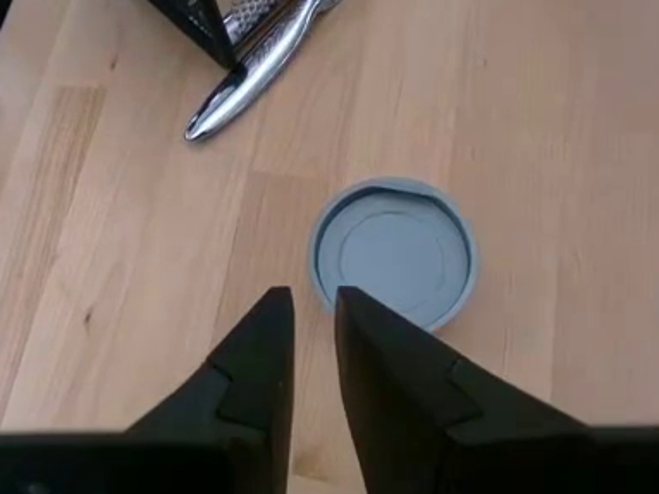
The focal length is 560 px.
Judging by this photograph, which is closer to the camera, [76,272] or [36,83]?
[76,272]

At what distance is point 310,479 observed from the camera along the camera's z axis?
0.230 m

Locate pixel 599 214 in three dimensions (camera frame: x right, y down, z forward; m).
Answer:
(0.111, -0.014, 0.245)

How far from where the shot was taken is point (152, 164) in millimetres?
283

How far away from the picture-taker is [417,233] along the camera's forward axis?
8.86 inches

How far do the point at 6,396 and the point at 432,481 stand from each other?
0.258 meters

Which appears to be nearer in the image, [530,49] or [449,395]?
[449,395]

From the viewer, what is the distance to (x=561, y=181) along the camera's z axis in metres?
0.252

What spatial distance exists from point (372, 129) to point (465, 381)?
8.39 inches

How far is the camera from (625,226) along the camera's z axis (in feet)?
0.796

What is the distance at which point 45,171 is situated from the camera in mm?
292

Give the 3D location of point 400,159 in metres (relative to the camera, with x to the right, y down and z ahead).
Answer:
(0.032, -0.041, 0.265)

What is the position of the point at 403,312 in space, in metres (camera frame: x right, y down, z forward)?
(0.027, 0.025, 0.218)

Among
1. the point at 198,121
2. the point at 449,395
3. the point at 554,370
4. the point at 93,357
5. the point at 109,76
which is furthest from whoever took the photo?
the point at 109,76

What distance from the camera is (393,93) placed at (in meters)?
0.276

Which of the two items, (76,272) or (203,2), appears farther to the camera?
(76,272)

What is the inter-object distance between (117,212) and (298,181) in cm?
9.5

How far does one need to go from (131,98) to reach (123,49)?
0.118 feet

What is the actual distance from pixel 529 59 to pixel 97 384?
25.3 centimetres

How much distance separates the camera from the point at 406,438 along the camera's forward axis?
2.84 inches

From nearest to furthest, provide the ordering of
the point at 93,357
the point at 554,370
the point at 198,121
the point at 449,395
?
the point at 449,395, the point at 554,370, the point at 93,357, the point at 198,121

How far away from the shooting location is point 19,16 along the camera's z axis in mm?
330

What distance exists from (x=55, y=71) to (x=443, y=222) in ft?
0.796
